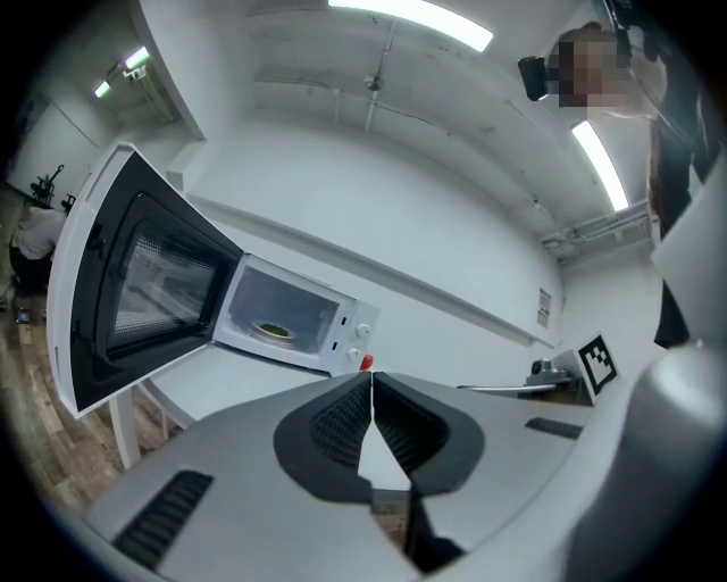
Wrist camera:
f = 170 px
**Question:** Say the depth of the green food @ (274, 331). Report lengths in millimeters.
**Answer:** 497 millimeters

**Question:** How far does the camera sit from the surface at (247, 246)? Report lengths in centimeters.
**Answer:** 140.1 centimeters

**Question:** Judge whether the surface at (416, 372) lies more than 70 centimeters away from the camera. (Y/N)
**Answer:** Y

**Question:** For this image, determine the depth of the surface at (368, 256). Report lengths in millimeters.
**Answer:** 1492 millimeters

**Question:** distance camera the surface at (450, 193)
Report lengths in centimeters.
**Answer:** 175.3 centimeters

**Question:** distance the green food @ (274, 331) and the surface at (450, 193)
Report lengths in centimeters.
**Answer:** 221.5 centimeters

